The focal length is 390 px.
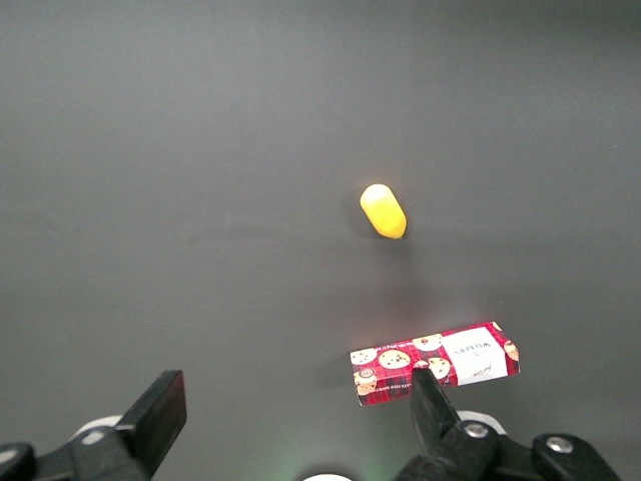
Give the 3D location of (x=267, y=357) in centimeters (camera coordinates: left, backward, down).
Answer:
(9.1, -63.6, 18.2)

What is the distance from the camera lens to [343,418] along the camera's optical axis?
66.0 centimetres

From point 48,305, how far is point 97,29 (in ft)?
1.371

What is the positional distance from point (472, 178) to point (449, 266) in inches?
5.34

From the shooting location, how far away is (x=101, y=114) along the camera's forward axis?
55.2cm

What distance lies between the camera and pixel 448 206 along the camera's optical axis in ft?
1.910

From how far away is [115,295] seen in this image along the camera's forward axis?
2.003 feet

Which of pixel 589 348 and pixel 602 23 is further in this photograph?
pixel 589 348

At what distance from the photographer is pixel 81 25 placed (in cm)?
52.5

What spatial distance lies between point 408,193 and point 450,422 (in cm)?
49.8

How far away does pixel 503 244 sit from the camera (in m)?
0.595

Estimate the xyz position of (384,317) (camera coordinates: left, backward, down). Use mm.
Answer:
(-97, -619, 114)

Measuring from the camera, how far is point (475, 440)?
0.304 ft

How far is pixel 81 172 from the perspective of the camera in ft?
1.869

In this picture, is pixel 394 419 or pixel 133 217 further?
pixel 394 419

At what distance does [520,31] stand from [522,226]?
10.74 inches

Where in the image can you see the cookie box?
(435, 364)
